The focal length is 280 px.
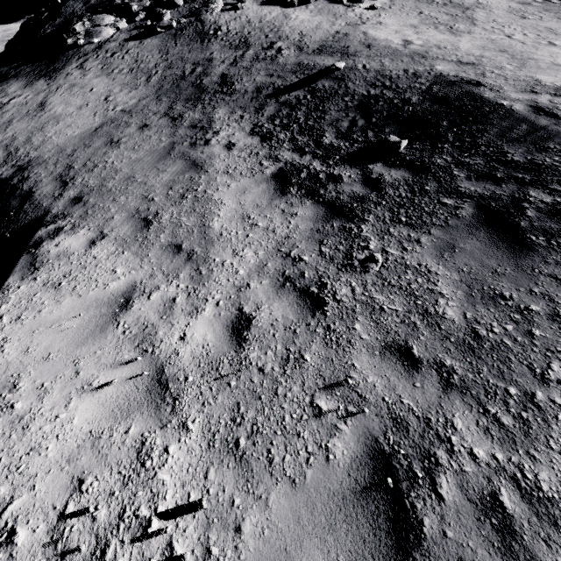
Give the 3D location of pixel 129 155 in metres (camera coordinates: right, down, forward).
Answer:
(-4.54, -3.75, 8.41)

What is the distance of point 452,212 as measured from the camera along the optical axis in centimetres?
462

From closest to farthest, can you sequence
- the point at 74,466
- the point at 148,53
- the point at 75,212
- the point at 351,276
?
the point at 74,466 → the point at 351,276 → the point at 75,212 → the point at 148,53

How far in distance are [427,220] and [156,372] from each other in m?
4.60

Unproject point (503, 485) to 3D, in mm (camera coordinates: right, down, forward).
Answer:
(1737, 1593, 2184)

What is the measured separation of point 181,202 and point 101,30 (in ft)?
55.8

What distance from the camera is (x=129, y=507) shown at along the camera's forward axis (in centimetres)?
238

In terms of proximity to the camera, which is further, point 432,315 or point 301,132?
point 301,132

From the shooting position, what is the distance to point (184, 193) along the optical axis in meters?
6.38

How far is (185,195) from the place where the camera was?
633 cm

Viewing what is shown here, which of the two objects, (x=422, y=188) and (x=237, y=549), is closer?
(x=237, y=549)

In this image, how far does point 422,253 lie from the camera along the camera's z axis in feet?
13.5

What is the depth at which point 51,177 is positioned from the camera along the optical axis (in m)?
8.28

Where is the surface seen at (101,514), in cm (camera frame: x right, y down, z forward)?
(-150, 196, 235)

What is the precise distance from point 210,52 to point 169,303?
14072mm

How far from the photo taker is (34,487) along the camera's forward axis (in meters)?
2.49

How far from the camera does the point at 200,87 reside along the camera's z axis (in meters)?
11.0

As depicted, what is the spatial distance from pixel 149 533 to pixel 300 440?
140 centimetres

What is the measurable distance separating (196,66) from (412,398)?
15.1 meters

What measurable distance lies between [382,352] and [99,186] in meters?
8.10

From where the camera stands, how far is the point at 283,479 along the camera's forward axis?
2.44 metres

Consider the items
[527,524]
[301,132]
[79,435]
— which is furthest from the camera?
[301,132]
